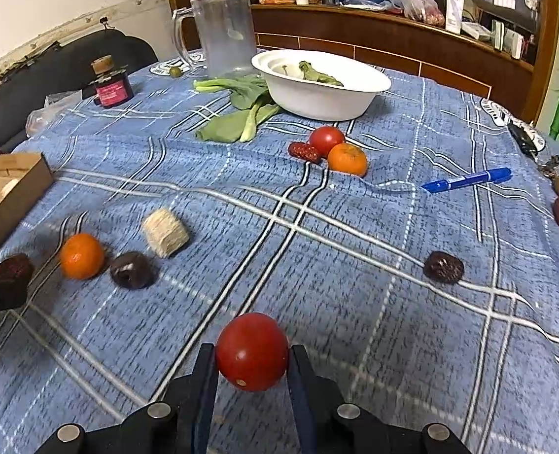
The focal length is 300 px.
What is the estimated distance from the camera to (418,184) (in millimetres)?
233

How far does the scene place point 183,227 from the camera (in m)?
0.187

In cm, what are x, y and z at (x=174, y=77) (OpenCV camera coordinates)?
(-18.1, -28.1, 48.1)

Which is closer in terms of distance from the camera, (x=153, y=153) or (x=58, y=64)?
(x=153, y=153)

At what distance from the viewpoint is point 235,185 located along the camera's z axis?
0.755 feet

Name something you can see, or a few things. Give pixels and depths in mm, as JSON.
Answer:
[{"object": "white bowl", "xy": [323, 97], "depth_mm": 273}, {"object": "red tomato", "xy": [252, 351], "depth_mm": 101}, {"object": "blue checked cloth", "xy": [352, 279], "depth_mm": 175}]

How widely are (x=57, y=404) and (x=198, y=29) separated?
0.462 m

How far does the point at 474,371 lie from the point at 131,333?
19.9 cm

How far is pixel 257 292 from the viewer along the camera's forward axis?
0.563 ft

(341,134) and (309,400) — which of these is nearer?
(309,400)

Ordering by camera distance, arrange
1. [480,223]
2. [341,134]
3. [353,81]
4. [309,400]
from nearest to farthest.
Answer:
[309,400] < [480,223] < [341,134] < [353,81]

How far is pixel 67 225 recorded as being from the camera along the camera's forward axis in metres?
0.214

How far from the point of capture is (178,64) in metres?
0.524

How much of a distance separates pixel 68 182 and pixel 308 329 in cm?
29.5

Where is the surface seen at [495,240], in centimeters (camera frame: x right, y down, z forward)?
(17.0, 0.3, 19.3)

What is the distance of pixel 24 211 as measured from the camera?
9.58 inches

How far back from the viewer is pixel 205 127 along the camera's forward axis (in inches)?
12.16

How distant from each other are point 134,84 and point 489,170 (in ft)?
1.861
